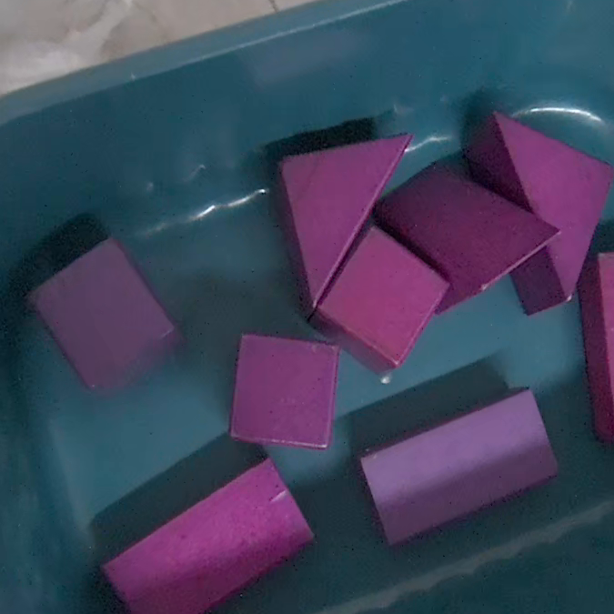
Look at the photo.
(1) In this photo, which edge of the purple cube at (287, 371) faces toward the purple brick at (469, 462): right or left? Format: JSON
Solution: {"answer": "right"}
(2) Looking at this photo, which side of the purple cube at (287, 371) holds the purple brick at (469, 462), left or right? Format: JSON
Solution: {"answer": "right"}
